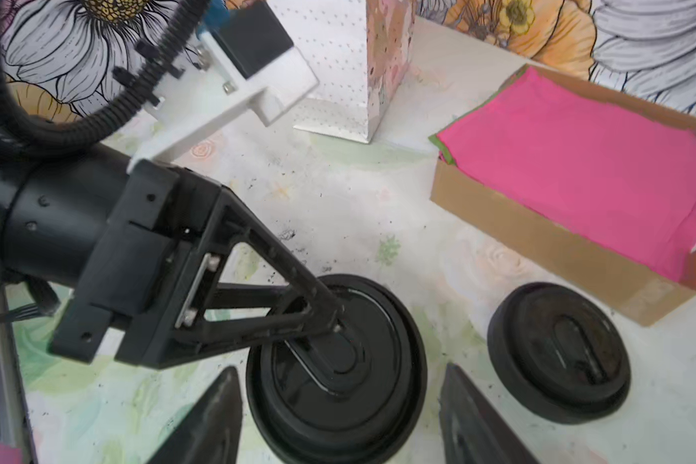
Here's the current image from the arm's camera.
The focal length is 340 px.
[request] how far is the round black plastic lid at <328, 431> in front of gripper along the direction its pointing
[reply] 2.1 cm
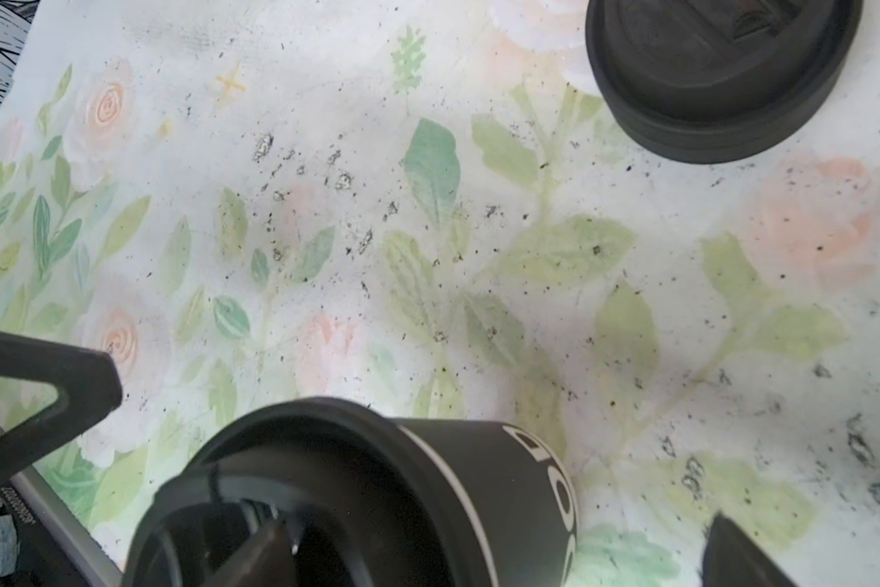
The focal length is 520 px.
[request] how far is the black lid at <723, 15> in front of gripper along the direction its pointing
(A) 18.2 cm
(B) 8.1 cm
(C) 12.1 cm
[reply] (C) 12.1 cm
